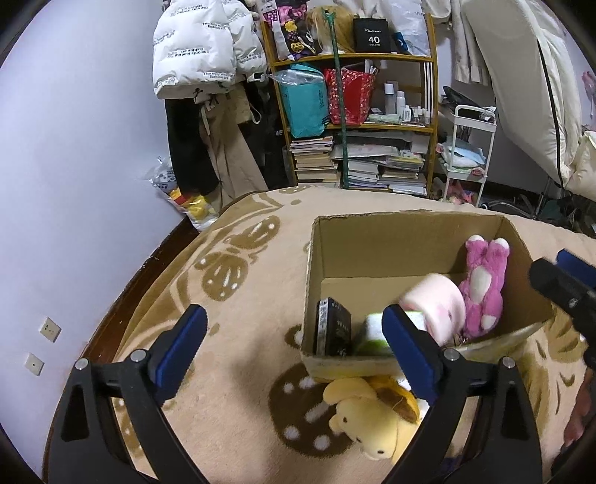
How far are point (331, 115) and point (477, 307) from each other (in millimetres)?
917

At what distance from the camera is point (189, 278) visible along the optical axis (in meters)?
0.37

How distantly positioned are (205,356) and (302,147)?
0.93 m

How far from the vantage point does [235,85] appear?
81.3 cm

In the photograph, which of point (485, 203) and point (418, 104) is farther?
point (485, 203)

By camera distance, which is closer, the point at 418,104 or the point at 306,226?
the point at 306,226

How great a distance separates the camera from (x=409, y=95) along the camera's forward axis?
2.795ft

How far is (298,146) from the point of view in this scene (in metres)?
0.97

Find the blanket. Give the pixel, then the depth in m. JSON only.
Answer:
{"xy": [231, 298], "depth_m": 0.324}

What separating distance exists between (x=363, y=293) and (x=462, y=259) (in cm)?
14.6

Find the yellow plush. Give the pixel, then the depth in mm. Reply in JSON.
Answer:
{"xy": [373, 417], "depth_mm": 138}

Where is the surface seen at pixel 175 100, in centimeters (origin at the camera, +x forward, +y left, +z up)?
(71.5, 49.0, 58.4)

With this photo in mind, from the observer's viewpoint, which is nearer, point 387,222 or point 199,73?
point 387,222

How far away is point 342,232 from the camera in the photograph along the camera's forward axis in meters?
0.24

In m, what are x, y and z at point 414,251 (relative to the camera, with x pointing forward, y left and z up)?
(0.250, -0.144, -0.010)

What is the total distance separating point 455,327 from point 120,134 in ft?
4.00

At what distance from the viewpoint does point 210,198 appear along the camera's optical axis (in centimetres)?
103.0

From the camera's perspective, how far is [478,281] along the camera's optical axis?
19.1 centimetres

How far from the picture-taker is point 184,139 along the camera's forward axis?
2.649ft
